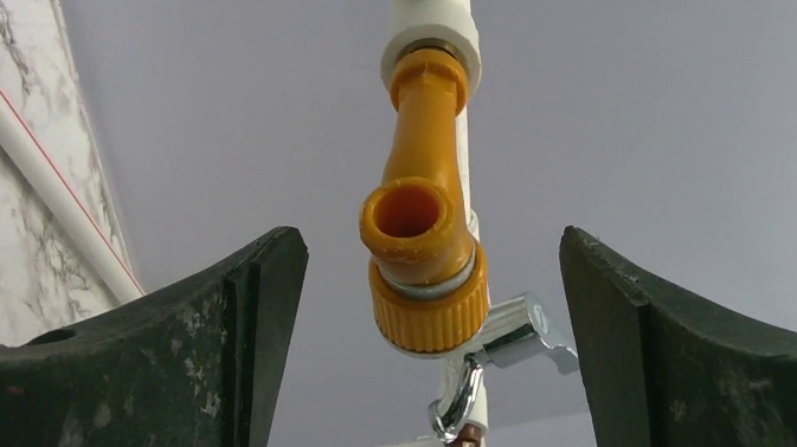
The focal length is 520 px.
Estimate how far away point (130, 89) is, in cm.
58.9
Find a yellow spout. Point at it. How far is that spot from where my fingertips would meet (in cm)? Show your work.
Where the fingertips would meet: at (430, 231), depth ≈ 14.9 cm
Yellow spout: at (425, 251), depth ≈ 10.8 cm
Forward = object depth - fingertip depth = 10.8 - 14.9 = -4.1 cm
Right of the fingertips ≈ 0.1 cm
Down from the fingertips ≈ -0.1 cm
Distance = √(forward² + right² + down²) = √((-4.1)² + 0.1² + (-0.1)²) = 4.1 cm
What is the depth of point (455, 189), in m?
0.133
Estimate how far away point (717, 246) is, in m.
0.693
